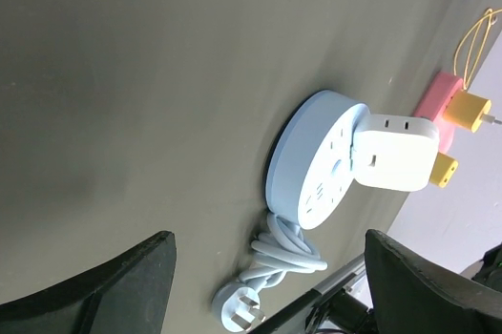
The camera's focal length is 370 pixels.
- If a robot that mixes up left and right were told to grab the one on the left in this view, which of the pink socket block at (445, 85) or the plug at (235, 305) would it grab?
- the pink socket block
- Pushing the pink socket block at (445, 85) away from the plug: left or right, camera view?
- right
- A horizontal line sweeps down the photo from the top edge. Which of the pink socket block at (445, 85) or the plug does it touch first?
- the pink socket block
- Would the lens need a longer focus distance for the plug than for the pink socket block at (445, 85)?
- no
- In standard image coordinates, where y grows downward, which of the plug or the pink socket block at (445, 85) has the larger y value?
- the plug
